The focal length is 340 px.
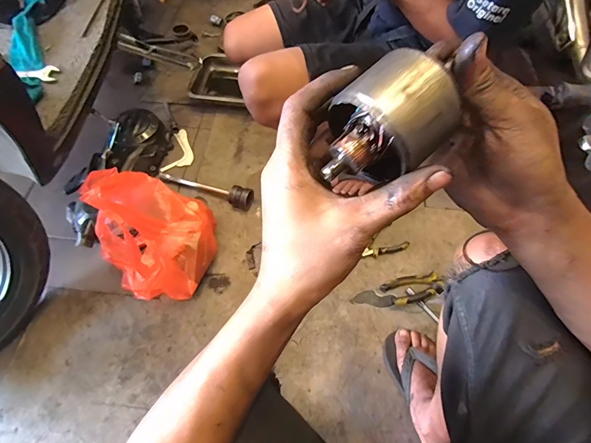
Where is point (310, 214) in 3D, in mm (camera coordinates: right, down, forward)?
(9, -4, 200)

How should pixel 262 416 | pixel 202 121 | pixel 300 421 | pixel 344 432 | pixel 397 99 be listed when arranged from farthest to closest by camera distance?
pixel 202 121 → pixel 344 432 → pixel 300 421 → pixel 262 416 → pixel 397 99

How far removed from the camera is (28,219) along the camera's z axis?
2.154ft

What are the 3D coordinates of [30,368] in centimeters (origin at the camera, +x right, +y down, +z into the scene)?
(-55.0, 30.6, 71.4)

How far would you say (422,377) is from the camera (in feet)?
2.142

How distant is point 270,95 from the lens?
2.097 ft

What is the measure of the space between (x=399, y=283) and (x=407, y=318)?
0.081 metres

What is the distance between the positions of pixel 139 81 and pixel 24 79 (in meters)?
0.447

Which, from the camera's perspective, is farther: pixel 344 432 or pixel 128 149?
pixel 128 149

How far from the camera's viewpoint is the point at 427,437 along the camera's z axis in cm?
58.8

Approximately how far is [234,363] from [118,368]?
0.631m

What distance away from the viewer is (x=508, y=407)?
0.353 m

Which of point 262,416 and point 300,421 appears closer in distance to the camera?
point 262,416

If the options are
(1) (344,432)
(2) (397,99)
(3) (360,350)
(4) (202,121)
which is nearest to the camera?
(2) (397,99)

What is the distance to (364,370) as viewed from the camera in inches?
28.57

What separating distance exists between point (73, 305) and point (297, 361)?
0.510m

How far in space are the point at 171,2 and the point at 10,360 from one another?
1.342 m

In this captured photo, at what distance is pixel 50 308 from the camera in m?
0.756

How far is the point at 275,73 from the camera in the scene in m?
0.630

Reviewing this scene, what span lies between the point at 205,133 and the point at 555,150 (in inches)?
38.17

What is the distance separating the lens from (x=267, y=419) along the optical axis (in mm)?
322

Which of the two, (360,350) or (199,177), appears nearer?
(360,350)

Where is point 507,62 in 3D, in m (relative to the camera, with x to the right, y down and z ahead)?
(0.706, -0.531, 1.141)
